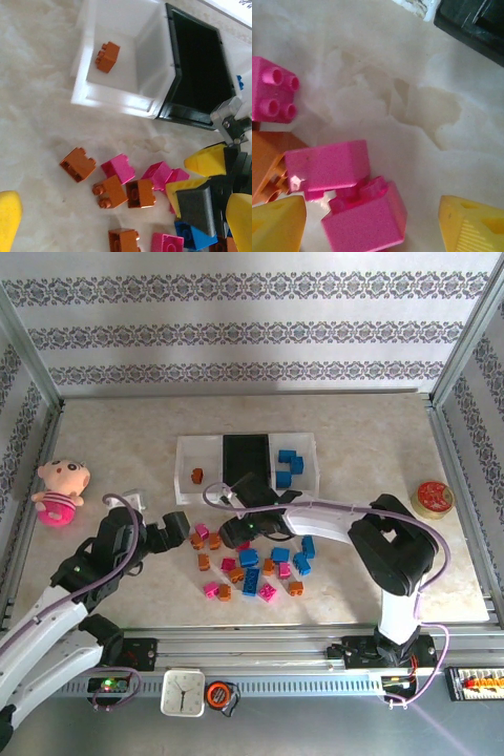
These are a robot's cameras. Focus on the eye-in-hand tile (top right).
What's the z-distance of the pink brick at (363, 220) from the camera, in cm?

About 8 centimeters from the camera.

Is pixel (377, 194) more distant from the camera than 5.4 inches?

Nope.

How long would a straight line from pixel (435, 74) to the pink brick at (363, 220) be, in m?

Just about 0.08 meters.

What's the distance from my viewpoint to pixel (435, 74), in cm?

Approximately 11 centimeters.

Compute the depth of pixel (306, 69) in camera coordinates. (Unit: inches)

It's about 5 inches away.

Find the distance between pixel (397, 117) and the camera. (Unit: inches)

About 5 inches.

